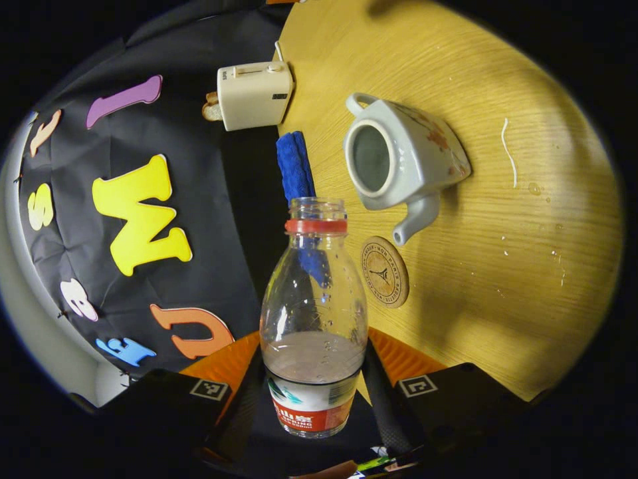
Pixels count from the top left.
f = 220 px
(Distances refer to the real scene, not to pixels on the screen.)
> Pixel 350,265 to pixel 359,335, how far? Tell me briefly.
Roughly 4.1 cm.
> What distance is pixel 290,348 from the camera at? Tell me briefly.
The depth is 8.6 cm.
> Tell me the distance from the viewpoint to pixel 359,335. Tell me briefly.
Approximately 9.3 cm.
> Looking at this photo, what's the depth of pixel 337,310? Tell me briefly.
Around 8.9 cm.
> How far does pixel 358,285 lie from the point of view of this shot? Tell me briefly.
Estimated at 9.9 cm.
> At what distance from the camera does pixel 265,342 appear? Tell me briefly.
Close to 9.3 cm.
> Let me check the distance from pixel 358,285 to pixel 338,340. Tell me briefly.
Close to 3.2 cm.
